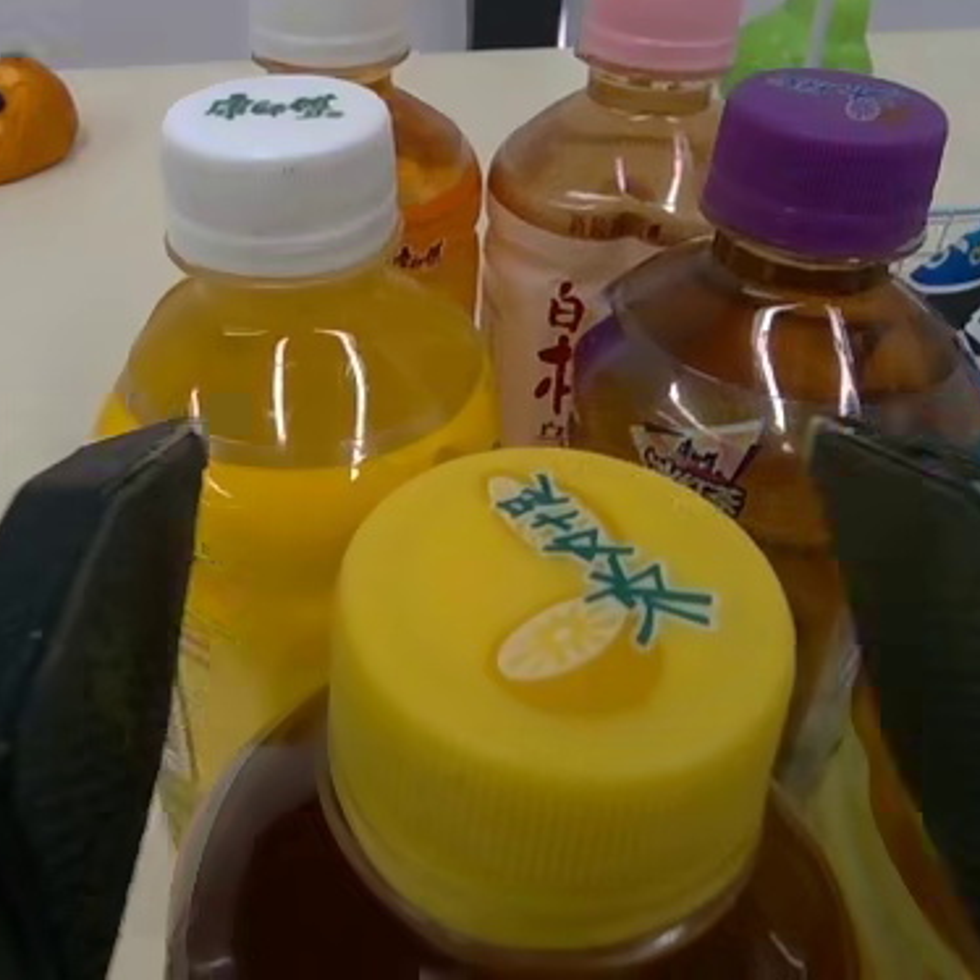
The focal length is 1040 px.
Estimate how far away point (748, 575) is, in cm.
8.3
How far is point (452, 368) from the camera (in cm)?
14.5
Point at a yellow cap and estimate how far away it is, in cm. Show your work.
Location: (562, 651)
Endpoints: (330, 676), (778, 725)
Span in pixels = sqrt((778 - 330)^2 + (725 - 676)^2) = 451 px
True span: about 3.3 cm
Distance = focal length * true span / span in pixels = 1040 * 3.3 / 451 = 7.6 cm
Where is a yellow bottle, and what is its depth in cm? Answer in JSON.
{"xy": [334, 378], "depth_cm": 13.6}
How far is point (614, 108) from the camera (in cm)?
20.2
